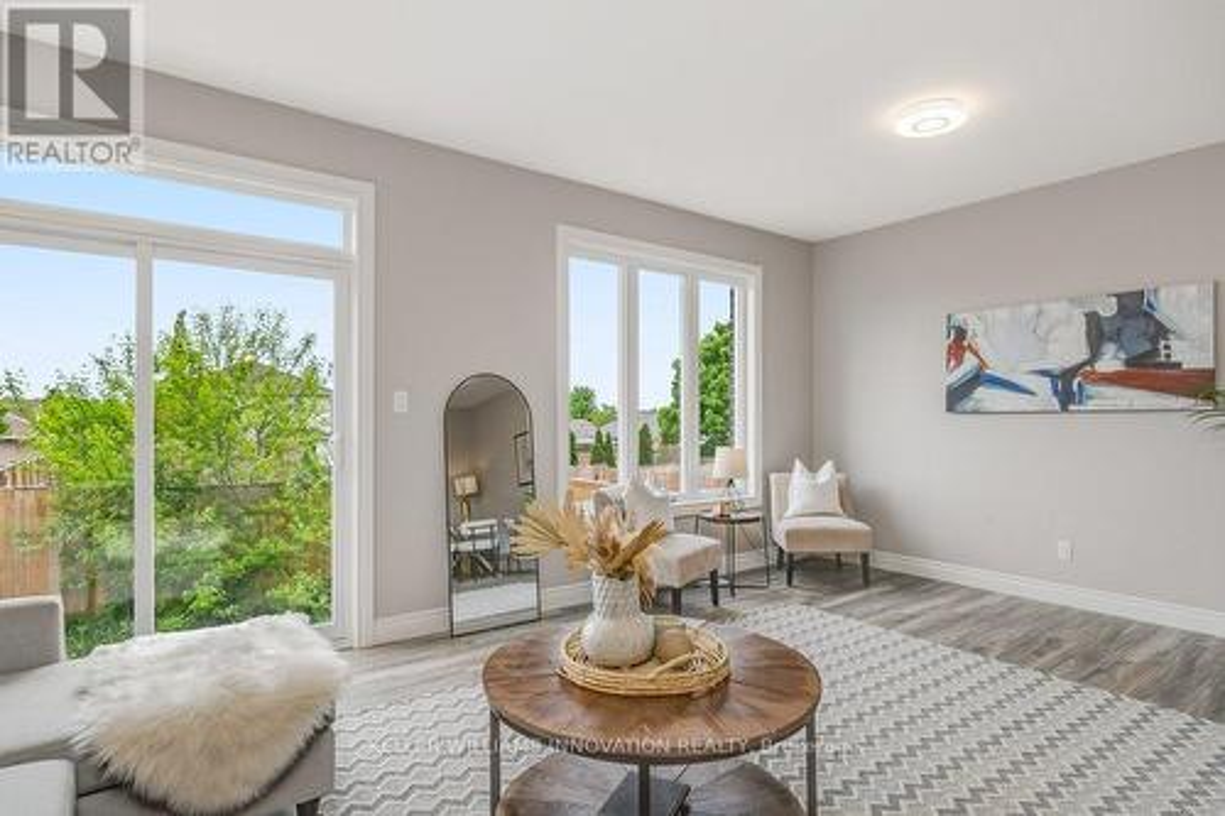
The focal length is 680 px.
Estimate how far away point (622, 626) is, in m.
1.959
